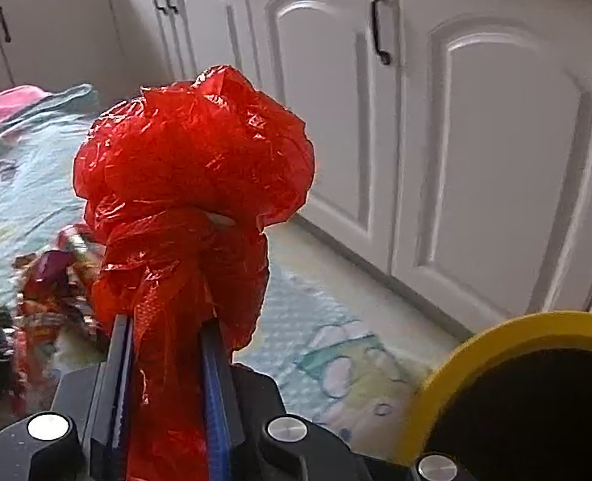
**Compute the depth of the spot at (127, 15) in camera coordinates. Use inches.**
57.2 inches

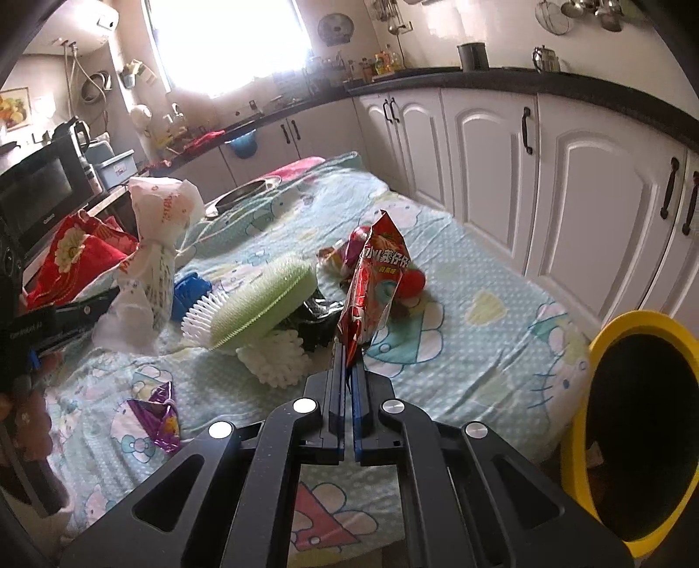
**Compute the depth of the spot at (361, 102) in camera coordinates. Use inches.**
50.1 inches

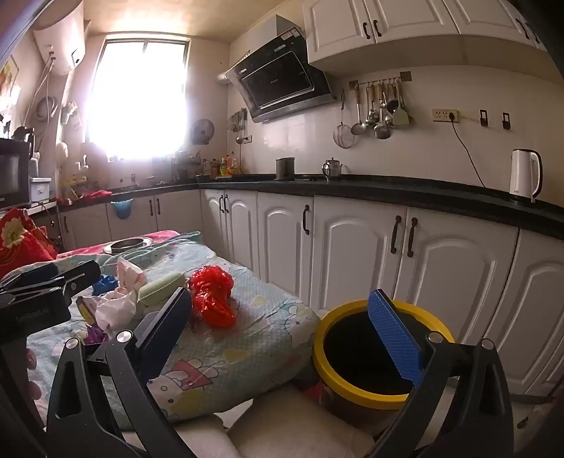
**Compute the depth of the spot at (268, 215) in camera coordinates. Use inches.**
45.1 inches

